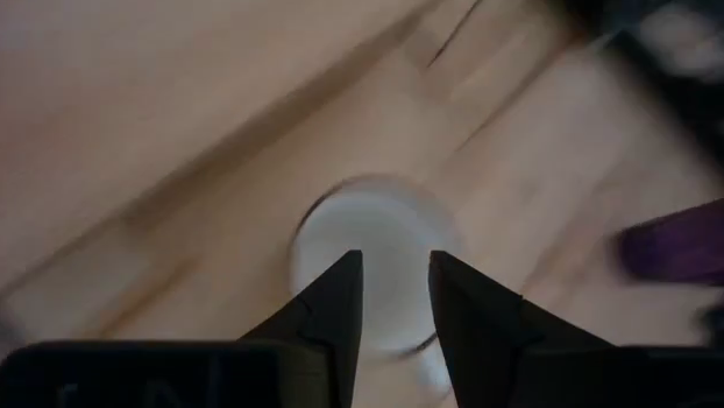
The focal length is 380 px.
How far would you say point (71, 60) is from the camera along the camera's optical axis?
28.9 cm

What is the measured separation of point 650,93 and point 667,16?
113 millimetres

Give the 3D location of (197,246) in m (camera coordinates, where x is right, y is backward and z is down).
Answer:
(-0.123, -0.281, 0.032)

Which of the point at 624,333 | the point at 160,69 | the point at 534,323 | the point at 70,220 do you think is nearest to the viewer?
the point at 534,323

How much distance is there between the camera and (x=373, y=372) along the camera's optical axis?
11.71 inches

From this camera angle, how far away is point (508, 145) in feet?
1.313

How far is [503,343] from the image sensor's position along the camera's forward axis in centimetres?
6.1

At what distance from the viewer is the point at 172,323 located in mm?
263

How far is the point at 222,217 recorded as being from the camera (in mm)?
293

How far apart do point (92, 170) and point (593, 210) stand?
1.559ft

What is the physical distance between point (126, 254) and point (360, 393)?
201 millimetres

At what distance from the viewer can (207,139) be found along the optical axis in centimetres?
30.5

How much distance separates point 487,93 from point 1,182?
0.425m

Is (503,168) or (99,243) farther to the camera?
(503,168)

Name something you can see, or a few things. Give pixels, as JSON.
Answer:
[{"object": "mug", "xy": [373, 267]}]

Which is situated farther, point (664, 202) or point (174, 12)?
point (664, 202)

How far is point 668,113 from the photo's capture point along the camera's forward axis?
48.4 cm

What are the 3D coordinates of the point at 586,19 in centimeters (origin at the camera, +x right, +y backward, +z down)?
(28.9, -48.1, -23.8)
